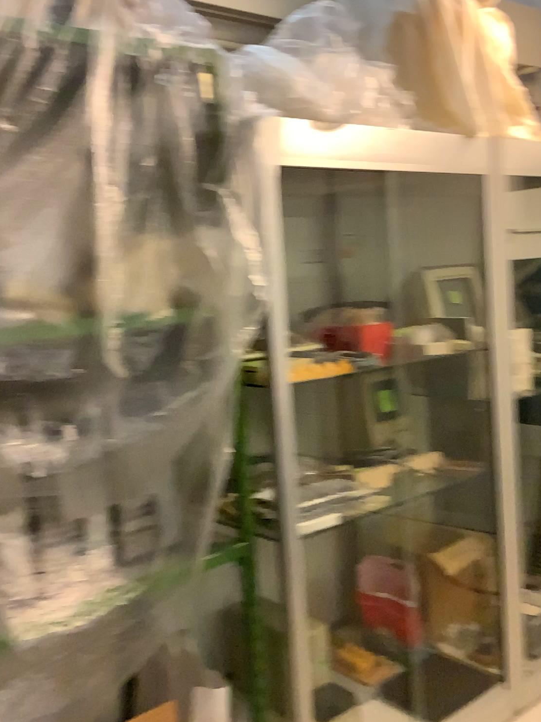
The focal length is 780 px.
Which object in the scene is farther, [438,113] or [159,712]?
[438,113]

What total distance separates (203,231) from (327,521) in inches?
33.0

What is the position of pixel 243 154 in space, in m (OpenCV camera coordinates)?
(-0.07, -0.52, 1.96)

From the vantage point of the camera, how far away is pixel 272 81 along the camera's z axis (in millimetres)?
2084

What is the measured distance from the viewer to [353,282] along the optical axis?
3.43m

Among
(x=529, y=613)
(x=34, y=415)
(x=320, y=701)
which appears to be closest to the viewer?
(x=34, y=415)

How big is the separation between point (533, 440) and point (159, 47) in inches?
101

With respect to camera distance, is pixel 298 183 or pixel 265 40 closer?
pixel 265 40

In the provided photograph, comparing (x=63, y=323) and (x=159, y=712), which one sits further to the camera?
(x=159, y=712)

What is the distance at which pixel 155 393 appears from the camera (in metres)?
1.85

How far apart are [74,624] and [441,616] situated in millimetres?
1627

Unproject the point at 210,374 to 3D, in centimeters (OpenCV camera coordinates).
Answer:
(-15, 3, 192)

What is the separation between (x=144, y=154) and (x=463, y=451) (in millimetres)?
2310

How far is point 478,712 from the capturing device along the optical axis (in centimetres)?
268

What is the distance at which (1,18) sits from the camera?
1.65 metres

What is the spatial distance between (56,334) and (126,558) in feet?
2.06

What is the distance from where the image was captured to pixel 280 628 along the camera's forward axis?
264 centimetres

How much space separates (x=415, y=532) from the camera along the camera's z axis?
3.37 m

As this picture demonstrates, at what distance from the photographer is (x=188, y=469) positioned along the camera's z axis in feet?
6.45

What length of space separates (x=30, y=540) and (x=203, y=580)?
0.62 metres

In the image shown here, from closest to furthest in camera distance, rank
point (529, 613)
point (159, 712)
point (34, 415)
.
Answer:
1. point (34, 415)
2. point (159, 712)
3. point (529, 613)

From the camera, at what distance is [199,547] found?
205cm

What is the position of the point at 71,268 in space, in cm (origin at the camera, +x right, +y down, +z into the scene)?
(-45, -21, 177)
